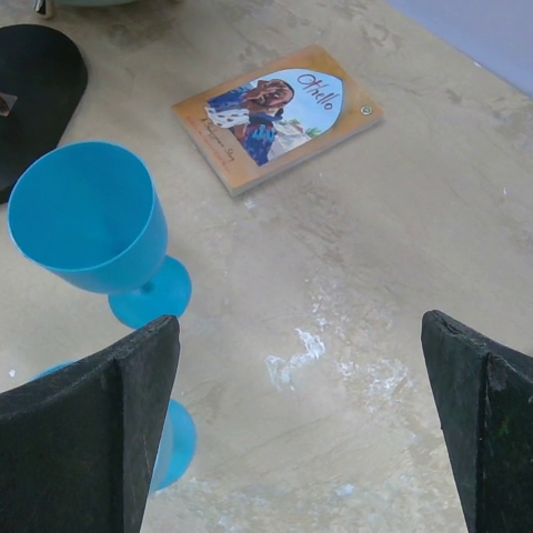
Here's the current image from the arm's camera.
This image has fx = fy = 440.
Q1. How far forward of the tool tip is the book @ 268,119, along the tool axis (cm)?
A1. Approx. 34.5 cm.

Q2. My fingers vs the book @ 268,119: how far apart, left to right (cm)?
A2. 3.3 cm left.

